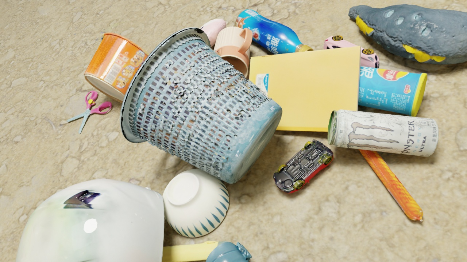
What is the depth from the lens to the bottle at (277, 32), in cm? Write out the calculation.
Edge pixels: (244, 10), (305, 51)
Real size parallel to the image plane ≈ 16.5 cm
Size in pixels = √((305 − 244)² + (51 − 10)²) = 73 px
Focal length ≈ 330 px
Depth = focal length × real size / size in pixels = 330 × 16.5 / 73 = 74.6 cm
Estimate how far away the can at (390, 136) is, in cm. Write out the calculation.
Edge pixels: (328, 127), (438, 138)
Real size parallel to the image plane ≈ 16.7 cm
Size in pixels = √((438 − 328)² + (138 − 127)²) = 111 px
Depth = focal length × real size / size in pixels = 330 × 16.7 / 111 = 49.6 cm
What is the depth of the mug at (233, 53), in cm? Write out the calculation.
Edge pixels: (247, 28), (247, 78)
Real size parallel to the image plane ≈ 10.9 cm
Size in pixels = 78 − 28 = 50 px
Depth = focal length × real size / size in pixels = 330 × 10.9 / 50 = 71.9 cm
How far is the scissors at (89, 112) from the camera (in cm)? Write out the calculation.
Edge pixels: (110, 102), (78, 133)
Real size parallel to the image plane ≈ 11.2 cm
Size in pixels = √((110 − 78)² + (133 − 102)²) = 45 px
Depth = focal length × real size / size in pixels = 330 × 11.2 / 45 = 82.1 cm
